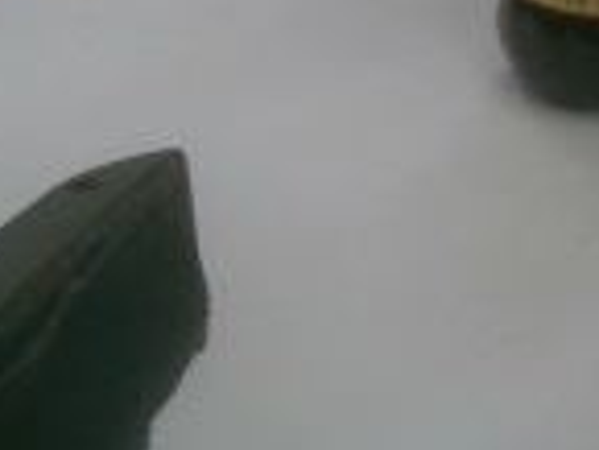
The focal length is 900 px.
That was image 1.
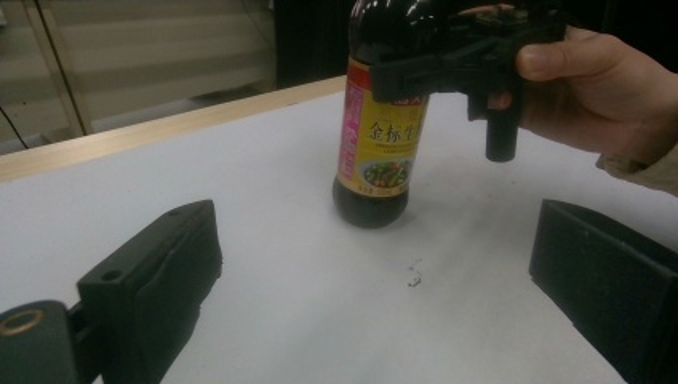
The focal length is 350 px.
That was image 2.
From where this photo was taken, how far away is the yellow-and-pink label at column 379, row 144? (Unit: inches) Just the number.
9.7
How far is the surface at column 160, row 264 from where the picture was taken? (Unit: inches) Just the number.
2.6
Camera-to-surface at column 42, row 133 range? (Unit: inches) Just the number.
47.9
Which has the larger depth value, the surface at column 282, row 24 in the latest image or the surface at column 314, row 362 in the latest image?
surface at column 282, row 24 in the latest image
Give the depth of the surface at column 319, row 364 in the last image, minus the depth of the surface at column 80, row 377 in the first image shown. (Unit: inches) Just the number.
4.8
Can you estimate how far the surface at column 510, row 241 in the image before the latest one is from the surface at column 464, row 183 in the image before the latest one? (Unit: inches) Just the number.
1.2
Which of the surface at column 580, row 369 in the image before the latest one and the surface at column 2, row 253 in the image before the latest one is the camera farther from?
surface at column 580, row 369 in the image before the latest one
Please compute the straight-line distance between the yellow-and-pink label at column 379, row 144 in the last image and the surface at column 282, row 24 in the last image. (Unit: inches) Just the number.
57.9
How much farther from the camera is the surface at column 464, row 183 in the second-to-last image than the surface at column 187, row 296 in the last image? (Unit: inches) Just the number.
7.8
